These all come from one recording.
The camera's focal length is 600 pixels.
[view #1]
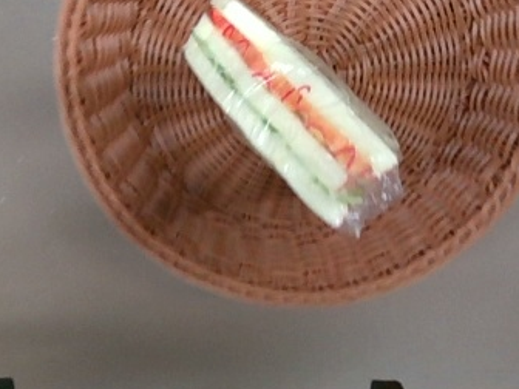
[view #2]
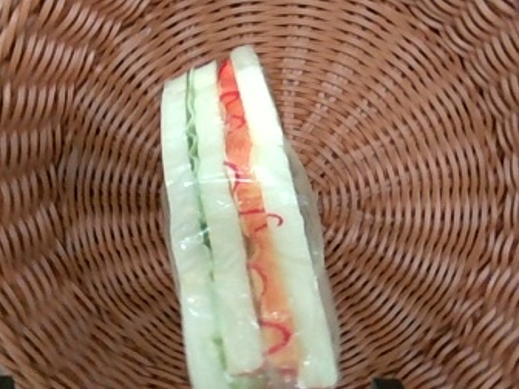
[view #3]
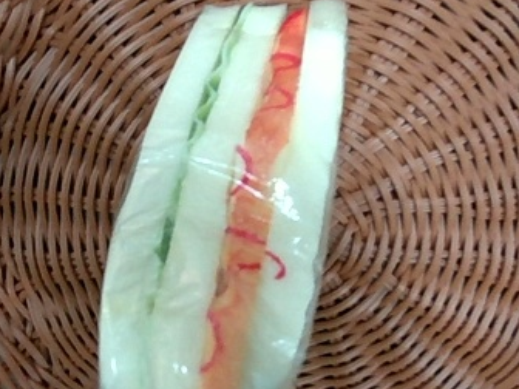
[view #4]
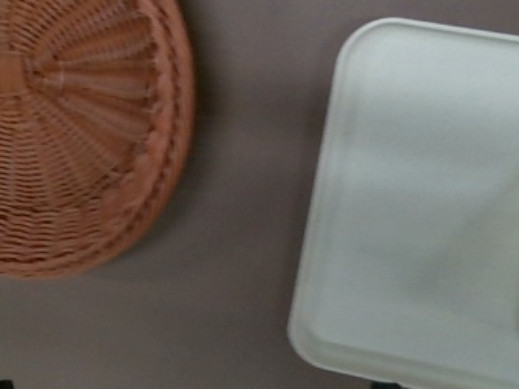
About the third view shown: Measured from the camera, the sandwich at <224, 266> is 13.3 cm away.
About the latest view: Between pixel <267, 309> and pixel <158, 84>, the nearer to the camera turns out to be pixel <158, 84>.
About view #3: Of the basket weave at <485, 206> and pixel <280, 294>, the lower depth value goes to pixel <280, 294>.
